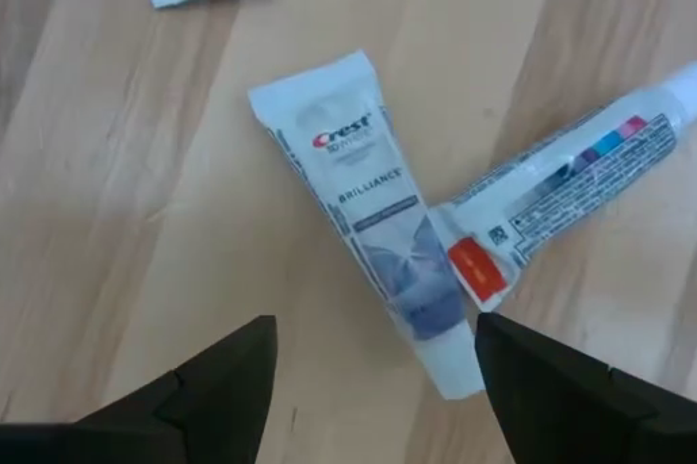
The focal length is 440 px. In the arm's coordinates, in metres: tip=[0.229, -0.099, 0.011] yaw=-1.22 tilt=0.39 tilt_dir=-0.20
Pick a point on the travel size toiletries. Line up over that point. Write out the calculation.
Travel size toiletries: pixel (372, 222)
Spot straight below the gripper: (354, 306)
Error right in the image ≈ 0.001 m
Error up in the image ≈ 0.026 m
Image right, in the arm's axes = (cos(yaw), sin(yaw)) = (cos(-1.22), sin(-1.22)) = (0.344, -0.939)
Image up, in the arm's axes = (-sin(yaw), cos(yaw)) = (0.939, 0.344)
Move = error right × image right + error up × image up = 0.001 × (0.344, -0.939) + 0.026 × (0.939, 0.344) = (0.025, 0.008) m
Target = tip + move = (0.229, -0.099) + (0.025, 0.008) = (0.254, -0.091) m
Length of the move = √(0.025² + 0.008²) = 0.026 m
Lined up to begin with (within 0.02 m)? 0.026 ≥ 0.02, so no
